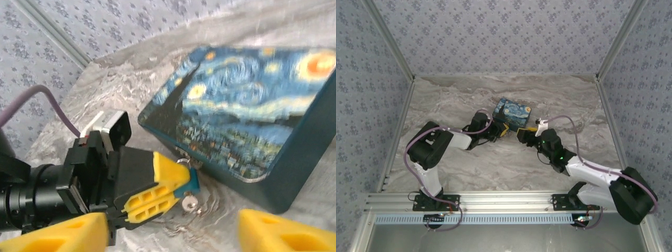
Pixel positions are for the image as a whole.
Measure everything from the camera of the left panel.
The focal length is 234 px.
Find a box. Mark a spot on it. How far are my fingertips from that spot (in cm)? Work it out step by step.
Where the fingertips would meet: at (172, 222), depth ≈ 9.3 cm
Box: at (246, 110), depth ≈ 19.5 cm
Ahead = object depth - fingertip depth = 19.5 - 9.3 = 10.2 cm
Right of the fingertips ≈ 6.4 cm
Down from the fingertips ≈ -5.5 cm
Straight-line distance = √(ahead² + right² + down²) = √(10.2² + 6.4² + (-5.5)²) = 13.2 cm
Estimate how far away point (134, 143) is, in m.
0.383
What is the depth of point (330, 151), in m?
0.213
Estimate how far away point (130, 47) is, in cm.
65.8
